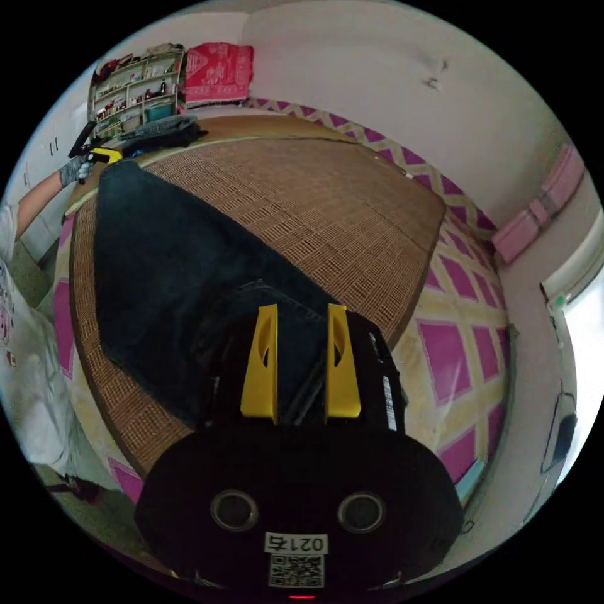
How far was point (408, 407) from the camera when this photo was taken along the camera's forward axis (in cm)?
27.2

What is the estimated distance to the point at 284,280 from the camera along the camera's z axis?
0.294 metres

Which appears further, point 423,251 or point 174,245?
point 423,251

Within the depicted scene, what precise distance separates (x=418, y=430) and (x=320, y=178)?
811 millimetres

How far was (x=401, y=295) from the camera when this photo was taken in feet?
1.270

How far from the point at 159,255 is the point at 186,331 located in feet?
0.571

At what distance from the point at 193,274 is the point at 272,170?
506 mm

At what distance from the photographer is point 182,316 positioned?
0.732ft

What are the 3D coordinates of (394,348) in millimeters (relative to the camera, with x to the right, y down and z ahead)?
(176, 81, 317)

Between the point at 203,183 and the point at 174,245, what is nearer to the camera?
the point at 174,245

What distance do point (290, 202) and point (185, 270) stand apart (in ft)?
1.100

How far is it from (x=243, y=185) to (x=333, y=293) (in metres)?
0.415

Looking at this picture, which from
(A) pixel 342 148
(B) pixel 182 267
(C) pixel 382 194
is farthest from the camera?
(A) pixel 342 148

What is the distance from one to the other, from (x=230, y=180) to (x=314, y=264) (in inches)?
15.49

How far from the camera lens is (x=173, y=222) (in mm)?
300

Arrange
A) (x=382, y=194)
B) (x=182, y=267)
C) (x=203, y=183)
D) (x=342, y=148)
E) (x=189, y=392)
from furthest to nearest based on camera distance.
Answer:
(x=342, y=148) > (x=382, y=194) > (x=203, y=183) > (x=182, y=267) > (x=189, y=392)

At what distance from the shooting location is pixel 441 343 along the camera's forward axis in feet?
1.198

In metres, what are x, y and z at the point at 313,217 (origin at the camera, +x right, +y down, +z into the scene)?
(0.024, -0.232, 0.434)

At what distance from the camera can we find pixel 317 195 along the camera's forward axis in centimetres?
49.9

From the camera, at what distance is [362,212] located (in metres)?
0.523

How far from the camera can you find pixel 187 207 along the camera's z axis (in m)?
0.323

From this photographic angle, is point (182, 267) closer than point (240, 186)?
Yes

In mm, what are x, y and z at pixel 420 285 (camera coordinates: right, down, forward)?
(321, -58, 432)
